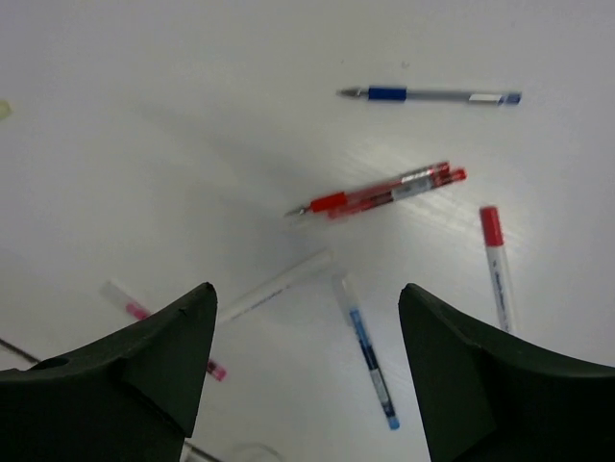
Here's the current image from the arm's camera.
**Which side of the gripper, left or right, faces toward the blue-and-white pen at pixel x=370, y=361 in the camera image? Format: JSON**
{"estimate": "right"}

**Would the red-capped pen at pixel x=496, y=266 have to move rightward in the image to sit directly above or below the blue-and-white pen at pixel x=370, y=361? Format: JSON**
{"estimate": "no"}

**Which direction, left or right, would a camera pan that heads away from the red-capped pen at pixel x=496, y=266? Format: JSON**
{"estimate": "left"}

